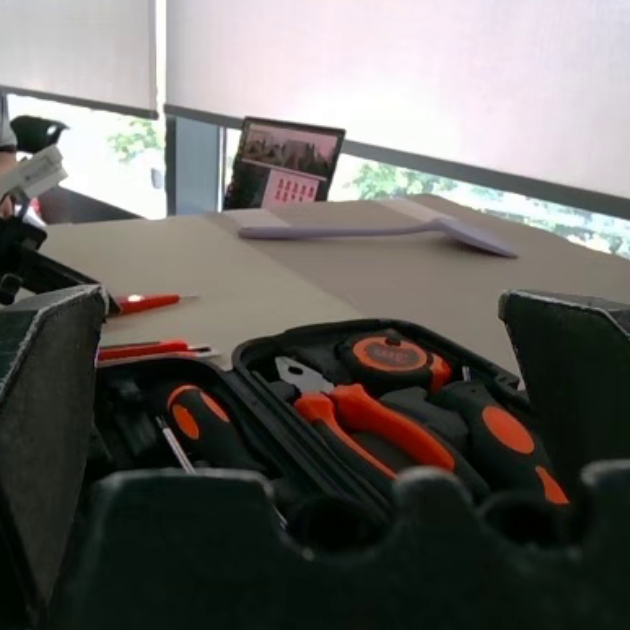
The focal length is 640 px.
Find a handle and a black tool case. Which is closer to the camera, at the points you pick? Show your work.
Handle: at (199, 417), depth ≈ 32.2 cm
Black tool case: at (21, 536), depth ≈ 6.2 cm
Compare the depths: 6.2 < 32.2
Closer to the camera: black tool case
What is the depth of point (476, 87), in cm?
107.7
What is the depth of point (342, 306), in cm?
55.1
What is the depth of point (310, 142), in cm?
117.1
